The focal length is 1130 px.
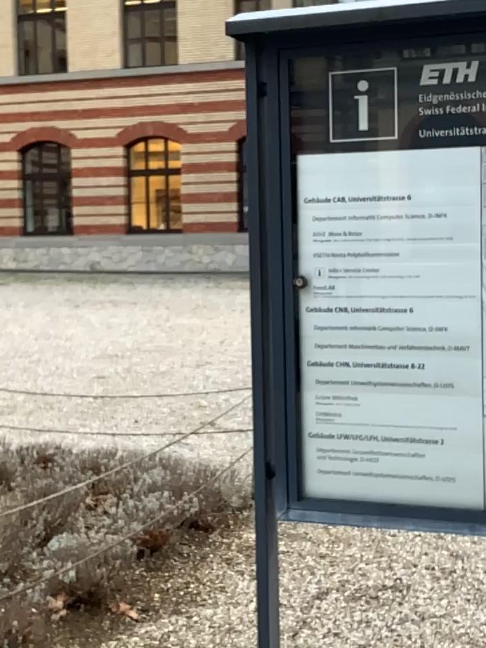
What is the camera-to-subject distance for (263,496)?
2.59 metres

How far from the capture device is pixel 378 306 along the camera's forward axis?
2.52m

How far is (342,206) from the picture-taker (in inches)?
99.2

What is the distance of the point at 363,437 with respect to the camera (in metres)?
2.56

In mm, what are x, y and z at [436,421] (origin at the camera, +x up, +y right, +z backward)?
(-217, 430, -2497)

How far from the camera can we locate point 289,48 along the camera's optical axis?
2504mm

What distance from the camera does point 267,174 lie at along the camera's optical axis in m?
2.58

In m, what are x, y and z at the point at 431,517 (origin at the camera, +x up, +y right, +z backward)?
(-0.42, 0.41, -2.47)

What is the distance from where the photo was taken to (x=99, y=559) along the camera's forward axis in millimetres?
4440

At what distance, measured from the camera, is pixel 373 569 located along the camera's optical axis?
4.58 meters

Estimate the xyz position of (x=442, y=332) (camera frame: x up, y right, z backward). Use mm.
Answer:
(-18, 440, -2478)

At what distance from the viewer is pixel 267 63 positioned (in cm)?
253
